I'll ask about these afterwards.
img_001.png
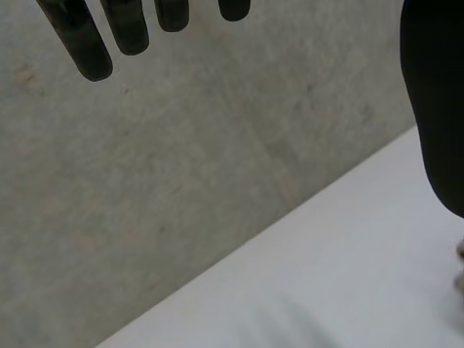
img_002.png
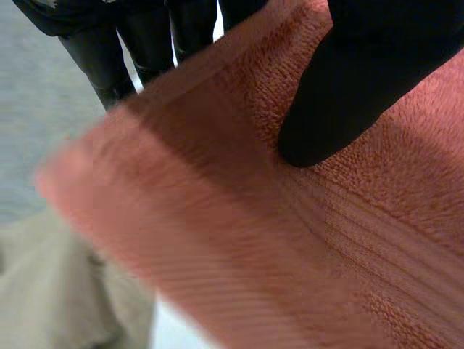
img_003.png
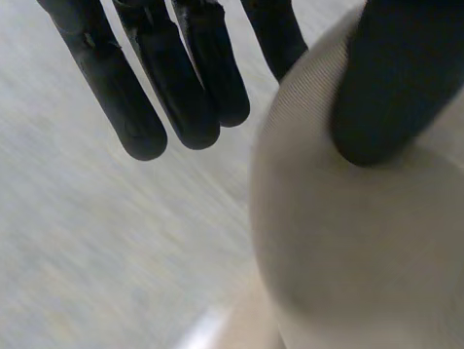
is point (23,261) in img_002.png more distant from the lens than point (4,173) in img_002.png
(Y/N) N
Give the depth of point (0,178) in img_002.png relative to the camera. 22.3 inches
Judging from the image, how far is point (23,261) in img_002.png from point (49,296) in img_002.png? 1.6 inches
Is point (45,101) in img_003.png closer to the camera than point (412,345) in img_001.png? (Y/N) N
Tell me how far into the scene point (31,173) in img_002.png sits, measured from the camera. 23.4 inches
